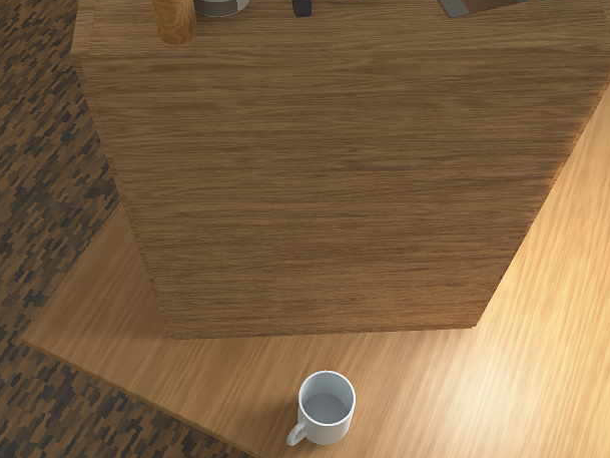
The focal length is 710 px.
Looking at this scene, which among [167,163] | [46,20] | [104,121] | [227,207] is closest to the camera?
[104,121]

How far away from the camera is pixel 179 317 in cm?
111.6

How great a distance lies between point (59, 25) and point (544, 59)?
213.2 cm

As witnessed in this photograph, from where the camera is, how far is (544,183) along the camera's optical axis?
852mm

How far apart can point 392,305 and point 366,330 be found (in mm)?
100

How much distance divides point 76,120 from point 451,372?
60.14 inches

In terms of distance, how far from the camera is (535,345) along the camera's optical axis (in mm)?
1202

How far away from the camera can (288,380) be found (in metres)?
1.160

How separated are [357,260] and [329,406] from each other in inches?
11.11

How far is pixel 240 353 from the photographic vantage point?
1.182 meters

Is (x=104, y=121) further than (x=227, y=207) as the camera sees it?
No

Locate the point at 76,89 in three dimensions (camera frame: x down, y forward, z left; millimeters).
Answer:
(-448, 2288, 735)

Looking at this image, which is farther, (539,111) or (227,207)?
(227,207)

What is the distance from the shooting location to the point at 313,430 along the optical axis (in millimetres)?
1057

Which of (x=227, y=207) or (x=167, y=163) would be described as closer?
(x=167, y=163)

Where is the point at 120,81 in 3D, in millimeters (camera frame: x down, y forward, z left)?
(-138, 668, 173)

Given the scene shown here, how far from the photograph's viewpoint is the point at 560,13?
0.684m

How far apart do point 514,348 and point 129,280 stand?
669 millimetres

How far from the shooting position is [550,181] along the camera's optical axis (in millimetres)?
849

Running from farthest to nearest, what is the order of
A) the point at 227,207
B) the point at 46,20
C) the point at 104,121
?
the point at 46,20 > the point at 227,207 > the point at 104,121

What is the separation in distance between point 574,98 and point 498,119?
0.251ft

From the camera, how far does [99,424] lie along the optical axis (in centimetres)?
172.7

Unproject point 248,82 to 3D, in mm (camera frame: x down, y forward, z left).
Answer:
(-139, 679, 53)
